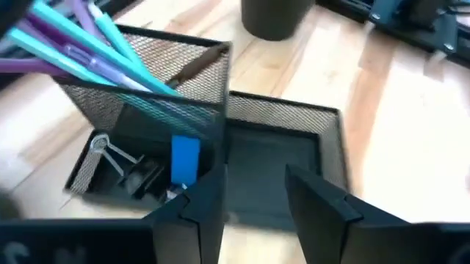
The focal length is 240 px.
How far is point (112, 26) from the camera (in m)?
0.15
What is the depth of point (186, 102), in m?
0.14
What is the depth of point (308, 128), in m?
0.23
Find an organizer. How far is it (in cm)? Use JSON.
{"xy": [283, 132], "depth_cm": 24.3}
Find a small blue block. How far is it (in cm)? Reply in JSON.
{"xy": [185, 145], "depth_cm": 18.0}
